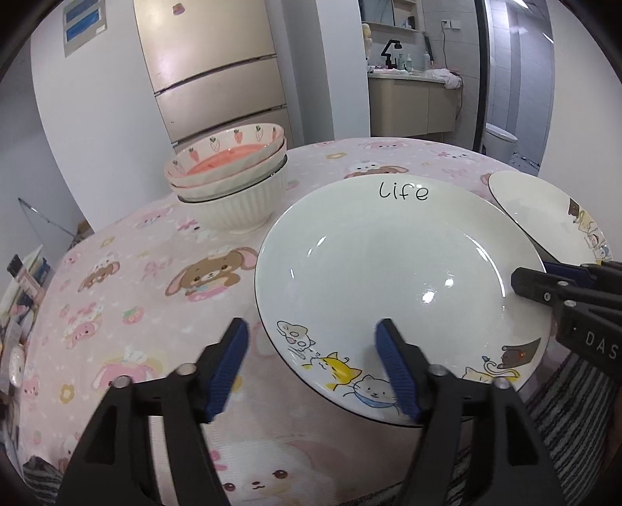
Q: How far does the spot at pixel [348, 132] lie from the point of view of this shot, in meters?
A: 1.162 meters
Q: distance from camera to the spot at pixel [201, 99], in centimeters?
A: 72.1 centimeters
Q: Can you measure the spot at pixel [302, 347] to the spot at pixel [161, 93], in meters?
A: 1.039 meters
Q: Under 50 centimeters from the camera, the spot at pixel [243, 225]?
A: yes
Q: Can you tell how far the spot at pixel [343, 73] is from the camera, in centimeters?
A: 91.8 centimeters
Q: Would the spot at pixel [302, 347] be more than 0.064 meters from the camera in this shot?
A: yes
